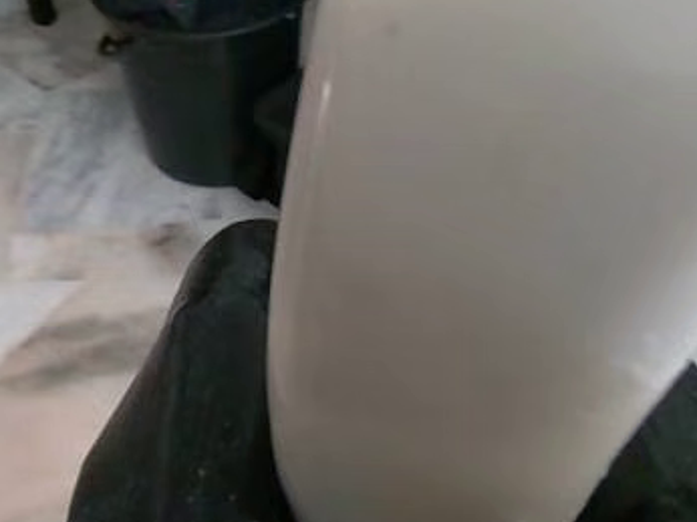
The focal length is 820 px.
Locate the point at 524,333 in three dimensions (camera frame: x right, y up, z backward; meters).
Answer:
(0.014, -0.006, -0.067)

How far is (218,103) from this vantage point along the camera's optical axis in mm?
1019

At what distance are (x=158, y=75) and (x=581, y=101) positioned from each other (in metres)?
0.993

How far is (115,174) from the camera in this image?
45.52 inches

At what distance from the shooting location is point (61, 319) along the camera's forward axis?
3.212 feet

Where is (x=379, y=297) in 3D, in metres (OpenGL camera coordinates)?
(0.003, -0.003, -0.070)

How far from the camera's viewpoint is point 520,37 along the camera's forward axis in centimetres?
5.7

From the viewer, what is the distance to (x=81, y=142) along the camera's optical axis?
1.202 metres

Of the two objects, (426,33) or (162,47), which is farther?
(162,47)

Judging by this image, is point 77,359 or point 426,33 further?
point 77,359

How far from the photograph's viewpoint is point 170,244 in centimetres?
106.7

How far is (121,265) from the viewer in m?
1.041

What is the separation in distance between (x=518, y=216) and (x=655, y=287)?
0.012 meters

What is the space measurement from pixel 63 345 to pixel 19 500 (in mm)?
194

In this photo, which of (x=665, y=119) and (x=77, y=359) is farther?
(x=77, y=359)

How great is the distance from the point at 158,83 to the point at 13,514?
0.529 meters

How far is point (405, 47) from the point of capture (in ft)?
0.200

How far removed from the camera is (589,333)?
6.7cm

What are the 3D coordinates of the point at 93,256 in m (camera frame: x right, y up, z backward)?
(-0.331, 0.006, -1.048)
